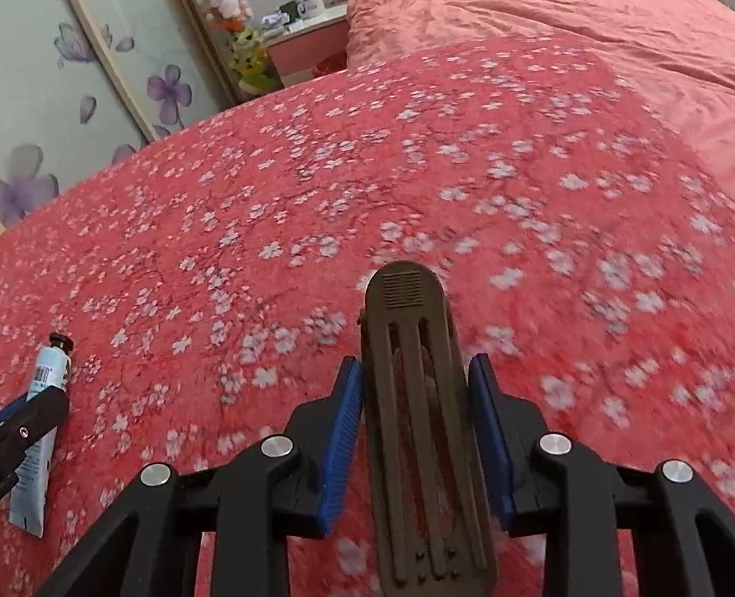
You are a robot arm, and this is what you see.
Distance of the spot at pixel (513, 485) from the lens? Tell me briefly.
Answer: Roughly 2.8 inches.
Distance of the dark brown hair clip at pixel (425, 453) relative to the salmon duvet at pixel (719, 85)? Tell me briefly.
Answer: Approximately 36.0 inches.
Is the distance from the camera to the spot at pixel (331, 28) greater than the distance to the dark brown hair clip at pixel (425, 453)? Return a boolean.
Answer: True
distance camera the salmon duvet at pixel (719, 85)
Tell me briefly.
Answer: Its depth is about 20.1 inches.
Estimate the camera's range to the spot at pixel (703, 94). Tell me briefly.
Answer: 19.9 inches, roughly.
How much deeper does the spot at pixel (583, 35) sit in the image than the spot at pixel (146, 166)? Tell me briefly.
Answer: by 17.2 inches
